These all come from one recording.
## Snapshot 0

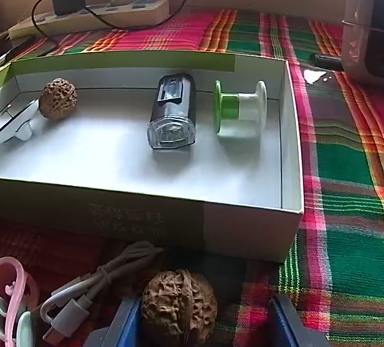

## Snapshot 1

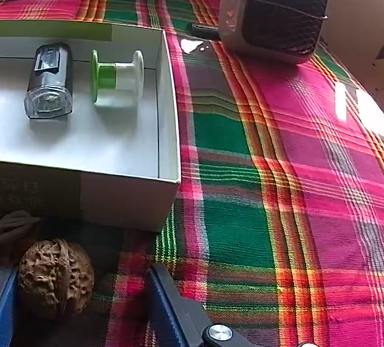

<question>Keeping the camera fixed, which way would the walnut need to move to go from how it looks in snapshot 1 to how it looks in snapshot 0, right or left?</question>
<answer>right</answer>
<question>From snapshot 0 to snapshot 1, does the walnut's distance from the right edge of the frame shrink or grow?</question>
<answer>grow</answer>
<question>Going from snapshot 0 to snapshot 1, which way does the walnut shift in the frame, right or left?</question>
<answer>left</answer>
